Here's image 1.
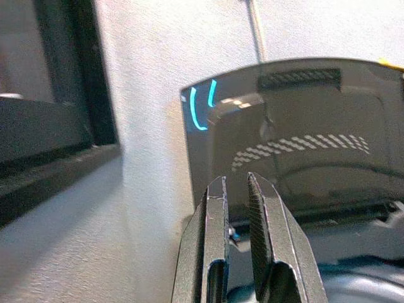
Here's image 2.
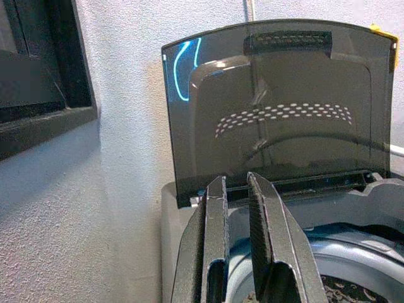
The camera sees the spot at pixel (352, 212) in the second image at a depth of 52.7 centimetres.
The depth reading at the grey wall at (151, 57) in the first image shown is 58.5 centimetres.
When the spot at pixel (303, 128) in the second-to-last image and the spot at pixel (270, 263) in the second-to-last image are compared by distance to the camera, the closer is the spot at pixel (270, 263) in the second-to-last image.
